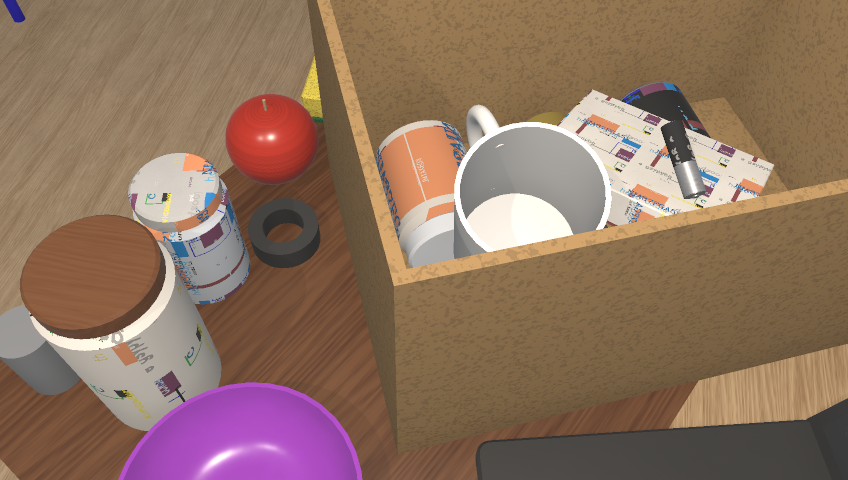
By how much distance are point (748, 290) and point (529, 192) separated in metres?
0.157

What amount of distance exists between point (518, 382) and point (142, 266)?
0.222 meters

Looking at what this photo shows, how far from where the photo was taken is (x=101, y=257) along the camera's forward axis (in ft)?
1.264

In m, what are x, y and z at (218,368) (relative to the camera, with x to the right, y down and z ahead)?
(-0.142, 0.089, 0.495)

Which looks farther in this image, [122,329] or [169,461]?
[169,461]

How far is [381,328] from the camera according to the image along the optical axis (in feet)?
1.330

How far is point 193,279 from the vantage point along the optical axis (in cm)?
50.3

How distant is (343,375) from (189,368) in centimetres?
11.1

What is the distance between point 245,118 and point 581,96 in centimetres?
28.3

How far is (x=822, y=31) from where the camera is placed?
538 millimetres

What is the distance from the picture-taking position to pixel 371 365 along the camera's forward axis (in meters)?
0.515

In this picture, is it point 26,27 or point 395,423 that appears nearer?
point 395,423

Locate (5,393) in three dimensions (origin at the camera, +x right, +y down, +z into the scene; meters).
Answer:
(-0.289, 0.106, 0.497)

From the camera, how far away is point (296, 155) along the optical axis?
0.565 m

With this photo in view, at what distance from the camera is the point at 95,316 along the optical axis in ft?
1.198

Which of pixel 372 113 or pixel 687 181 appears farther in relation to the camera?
pixel 372 113

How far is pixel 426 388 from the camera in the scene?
15.62 inches
